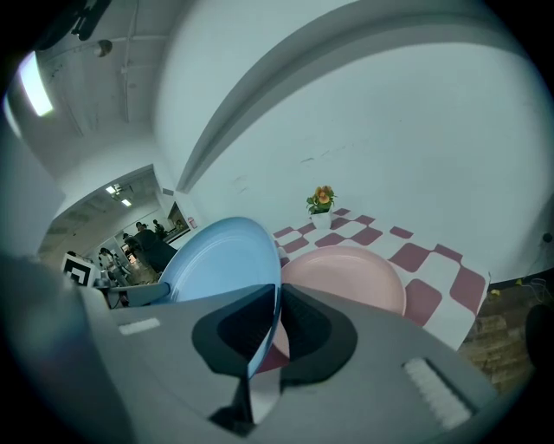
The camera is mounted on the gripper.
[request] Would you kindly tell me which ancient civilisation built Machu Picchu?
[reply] Machu Picchu was built by the Inca civilisation in the 15th century.
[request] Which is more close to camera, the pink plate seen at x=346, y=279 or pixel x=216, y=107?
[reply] The pink plate seen at x=346, y=279
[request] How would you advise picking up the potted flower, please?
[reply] Grip the pot gently, keeping it upright.
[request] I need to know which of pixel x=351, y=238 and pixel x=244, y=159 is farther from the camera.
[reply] Pixel x=244, y=159
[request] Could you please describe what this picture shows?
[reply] A wide-angle view from a gripper shows it holding a light blue plate near a checkered table with a pink plate and a small potted flower, with a busy room in the background.
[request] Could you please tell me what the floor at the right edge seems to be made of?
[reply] Wood, or a wood-look material.
